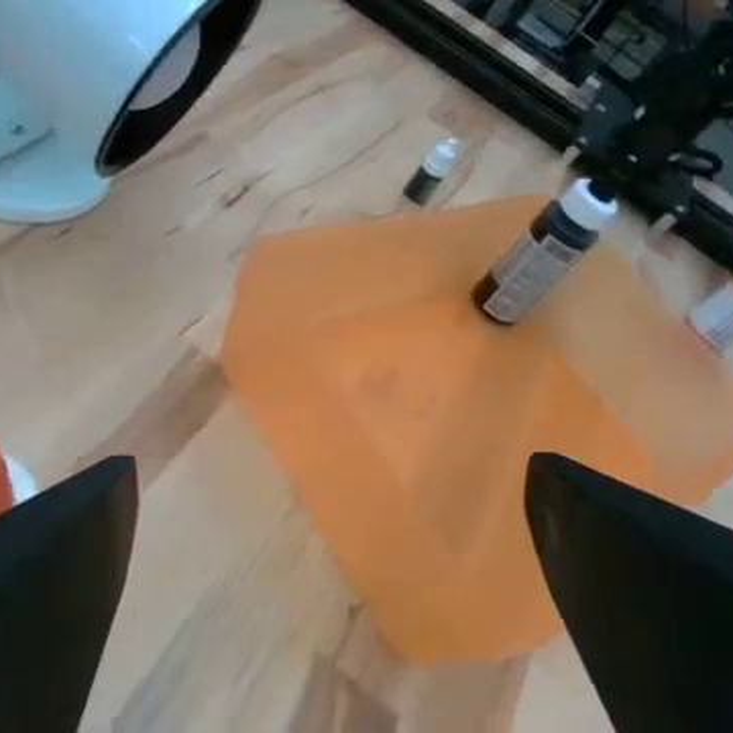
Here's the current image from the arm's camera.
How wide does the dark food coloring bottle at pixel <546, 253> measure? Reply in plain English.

Something like 30 mm.

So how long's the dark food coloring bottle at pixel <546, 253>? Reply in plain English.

Looks like 97 mm.

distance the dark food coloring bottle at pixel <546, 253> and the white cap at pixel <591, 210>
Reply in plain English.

roughly 33 mm

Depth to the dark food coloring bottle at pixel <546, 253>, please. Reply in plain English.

About 378 mm.

